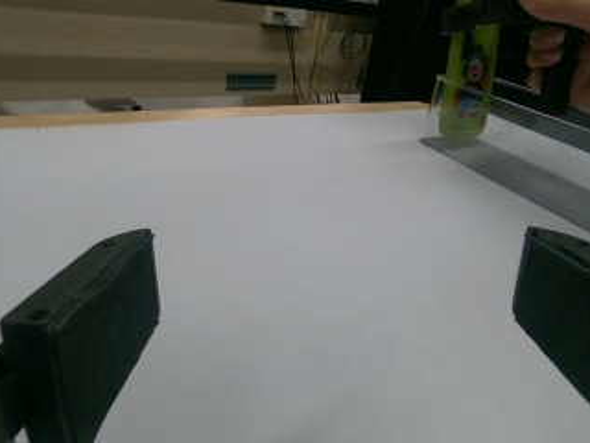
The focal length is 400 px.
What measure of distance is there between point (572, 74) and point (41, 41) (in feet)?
4.391

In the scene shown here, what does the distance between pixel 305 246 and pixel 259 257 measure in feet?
0.107

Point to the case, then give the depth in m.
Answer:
(465, 78), 0.427 m

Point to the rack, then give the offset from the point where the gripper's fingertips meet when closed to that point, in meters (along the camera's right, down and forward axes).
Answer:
(546,185), offset (0.215, -0.039, 0.241)

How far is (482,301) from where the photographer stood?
0.231m

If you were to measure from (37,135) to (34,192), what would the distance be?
0.333 ft

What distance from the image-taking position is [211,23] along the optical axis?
4.494 feet

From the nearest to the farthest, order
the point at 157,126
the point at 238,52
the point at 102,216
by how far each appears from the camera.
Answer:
1. the point at 102,216
2. the point at 157,126
3. the point at 238,52

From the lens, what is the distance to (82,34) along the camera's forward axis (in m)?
1.202

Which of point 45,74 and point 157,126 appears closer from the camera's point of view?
point 157,126

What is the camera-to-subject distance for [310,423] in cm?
15.3

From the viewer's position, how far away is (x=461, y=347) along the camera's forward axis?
0.198 metres

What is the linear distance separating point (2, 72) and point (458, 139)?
1.311 m

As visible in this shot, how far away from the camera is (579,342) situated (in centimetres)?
7.7

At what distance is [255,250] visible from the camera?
24.3cm

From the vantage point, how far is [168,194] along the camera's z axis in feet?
0.933

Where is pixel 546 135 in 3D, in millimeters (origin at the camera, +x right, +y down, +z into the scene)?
(220, -75, 348)

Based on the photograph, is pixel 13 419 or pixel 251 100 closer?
pixel 13 419

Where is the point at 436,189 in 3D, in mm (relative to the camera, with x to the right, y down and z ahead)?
(126, -29, 359)
